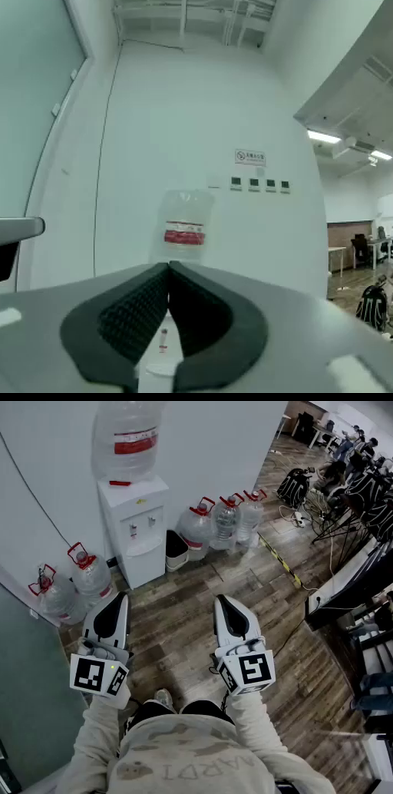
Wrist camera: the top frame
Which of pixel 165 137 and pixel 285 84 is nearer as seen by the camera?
pixel 165 137

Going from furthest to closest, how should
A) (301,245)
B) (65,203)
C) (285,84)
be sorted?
1. (285,84)
2. (301,245)
3. (65,203)

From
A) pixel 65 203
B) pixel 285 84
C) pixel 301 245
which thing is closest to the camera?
pixel 65 203

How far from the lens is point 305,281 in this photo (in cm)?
112.8

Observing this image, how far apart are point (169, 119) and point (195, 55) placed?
3.227ft

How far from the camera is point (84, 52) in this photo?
86.0 cm

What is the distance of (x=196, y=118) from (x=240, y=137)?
15.09 inches

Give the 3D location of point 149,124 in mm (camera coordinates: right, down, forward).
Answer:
(-344, -546, 1158)

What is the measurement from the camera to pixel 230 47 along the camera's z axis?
1.615 m

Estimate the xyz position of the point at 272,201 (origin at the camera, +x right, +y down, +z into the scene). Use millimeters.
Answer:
(552, 38, 1209)

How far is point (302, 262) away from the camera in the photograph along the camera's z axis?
45.48 inches

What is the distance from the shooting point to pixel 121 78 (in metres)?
1.216

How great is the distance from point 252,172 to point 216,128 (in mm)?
430

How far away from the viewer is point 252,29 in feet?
5.029

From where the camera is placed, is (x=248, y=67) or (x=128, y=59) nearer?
(x=128, y=59)

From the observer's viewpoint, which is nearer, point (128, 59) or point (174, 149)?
point (174, 149)

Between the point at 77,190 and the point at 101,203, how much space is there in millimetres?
203

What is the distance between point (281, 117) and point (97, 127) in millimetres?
1625

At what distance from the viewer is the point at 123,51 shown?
1.312 m

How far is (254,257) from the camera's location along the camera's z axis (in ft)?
3.600

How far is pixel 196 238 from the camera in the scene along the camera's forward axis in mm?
810

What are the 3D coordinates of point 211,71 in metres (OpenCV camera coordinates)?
(0.183, -1.223, 1.420)

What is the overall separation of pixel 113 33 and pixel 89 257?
2116 mm
